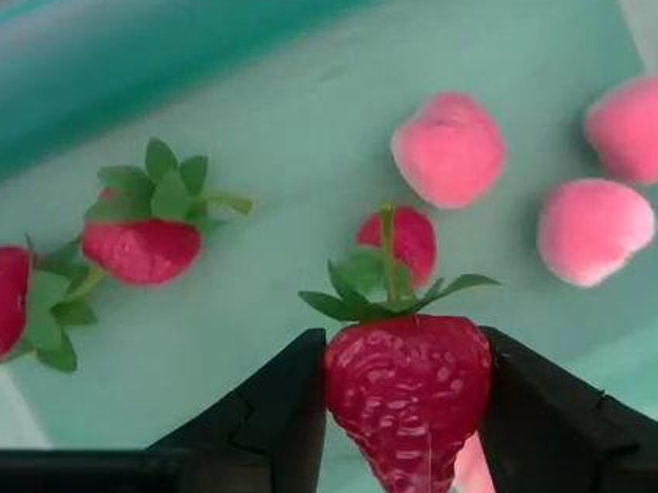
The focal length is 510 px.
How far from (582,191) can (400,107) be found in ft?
0.208

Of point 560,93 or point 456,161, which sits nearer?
point 456,161

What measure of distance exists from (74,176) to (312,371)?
119mm

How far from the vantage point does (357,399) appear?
8.3 cm

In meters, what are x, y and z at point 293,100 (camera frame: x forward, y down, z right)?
(0.166, -0.047, -0.011)

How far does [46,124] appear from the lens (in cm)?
15.4

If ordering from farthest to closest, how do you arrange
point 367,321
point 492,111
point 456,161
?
point 492,111, point 456,161, point 367,321

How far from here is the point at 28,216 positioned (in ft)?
0.526

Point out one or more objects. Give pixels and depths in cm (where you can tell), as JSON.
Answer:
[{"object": "small red fruit", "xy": [401, 237]}, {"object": "teal tupperware", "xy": [226, 71], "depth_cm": 16.3}, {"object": "strawberry", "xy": [406, 407], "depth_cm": 8.1}]

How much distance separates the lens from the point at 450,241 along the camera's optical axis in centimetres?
17.4

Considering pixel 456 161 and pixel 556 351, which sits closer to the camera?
pixel 456 161

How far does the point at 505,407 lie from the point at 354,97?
11.8cm

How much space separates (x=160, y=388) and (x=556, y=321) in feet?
0.458

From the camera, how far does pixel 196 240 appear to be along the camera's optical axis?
0.150 meters

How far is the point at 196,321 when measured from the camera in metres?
0.167

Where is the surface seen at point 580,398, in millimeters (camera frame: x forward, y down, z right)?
(71, 22, 36)

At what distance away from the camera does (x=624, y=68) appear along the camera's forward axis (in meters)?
0.176

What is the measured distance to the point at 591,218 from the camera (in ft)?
0.487
